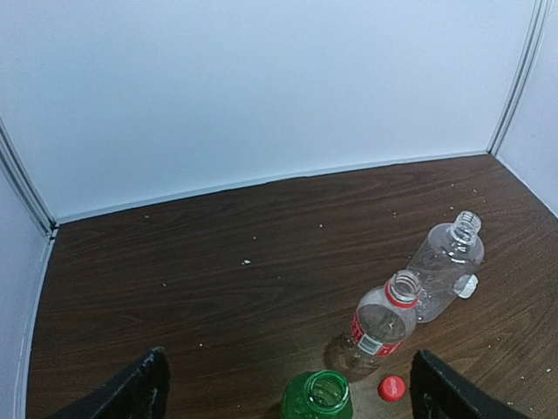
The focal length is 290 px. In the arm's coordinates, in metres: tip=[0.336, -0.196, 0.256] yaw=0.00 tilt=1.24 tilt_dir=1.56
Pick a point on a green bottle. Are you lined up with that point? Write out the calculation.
Green bottle: pixel (315, 394)
Going straight down, the gripper lands: below the picture
Error right in the picture ≈ 0.019 m
Error up in the picture ≈ 0.012 m
Picture right, in the arm's axes = (cos(yaw), sin(yaw)) = (cos(0.00), sin(0.00)) = (1.000, 0.000)
Picture up, in the arm's axes = (-sin(yaw), cos(yaw)) = (0.000, 1.000)
Move = error right × picture right + error up × picture up = 0.019 × (1.000, 0.000) + 0.012 × (0.000, 1.000) = (0.019, 0.012) m
New position = tip + move = (0.336, -0.196) + (0.019, 0.012) = (0.355, -0.184) m
Length of the move = √(0.019² + 0.012²) = 0.022 m
Lined up (within 0.02 m)? 0.022 ≥ 0.02, so no
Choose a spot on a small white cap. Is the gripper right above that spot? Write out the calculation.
Small white cap: pixel (467, 294)
Going straight down, the gripper lands: below the picture
Error right in the picture ≈ 0.276 m
Error up in the picture ≈ 0.167 m
Picture right, in the arm's axes = (cos(yaw), sin(yaw)) = (cos(0.00), sin(0.00)) = (1.000, 0.000)
Picture up, in the arm's axes = (-sin(yaw), cos(yaw)) = (0.000, 1.000)
Move = error right × picture right + error up × picture up = 0.276 × (1.000, 0.000) + 0.167 × (0.000, 1.000) = (0.276, 0.167) m
New position = tip + move = (0.336, -0.196) + (0.276, 0.167) = (0.612, -0.029) m
Length of the move = √(0.276² + 0.167²) = 0.323 m
Lined up (within 0.02 m)? 0.323 ≥ 0.02, so no
